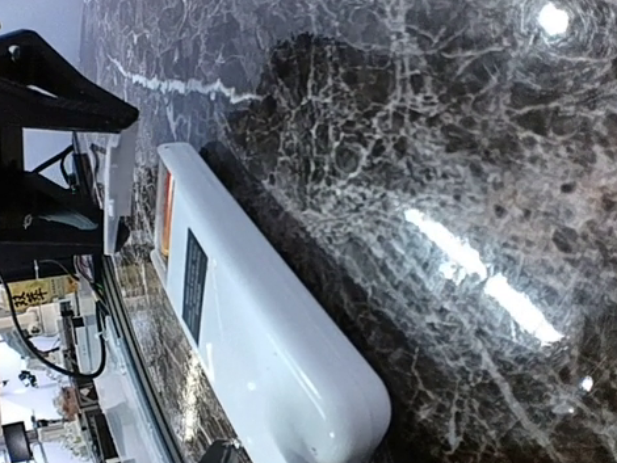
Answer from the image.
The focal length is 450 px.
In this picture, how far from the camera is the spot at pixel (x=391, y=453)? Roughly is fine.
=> I'd say 85 mm.
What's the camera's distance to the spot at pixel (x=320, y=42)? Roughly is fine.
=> Looks like 100 mm.
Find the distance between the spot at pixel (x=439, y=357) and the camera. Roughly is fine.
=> The spot at pixel (x=439, y=357) sits about 81 mm away.
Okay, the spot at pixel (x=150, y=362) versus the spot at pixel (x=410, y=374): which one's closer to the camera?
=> The spot at pixel (x=410, y=374) is closer to the camera.
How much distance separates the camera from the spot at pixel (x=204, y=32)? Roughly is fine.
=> The spot at pixel (x=204, y=32) sits about 157 mm away.
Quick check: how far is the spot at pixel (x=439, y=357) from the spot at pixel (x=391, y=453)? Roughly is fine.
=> Around 24 mm, point to point.
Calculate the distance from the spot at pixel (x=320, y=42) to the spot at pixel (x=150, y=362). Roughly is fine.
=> About 272 mm apart.
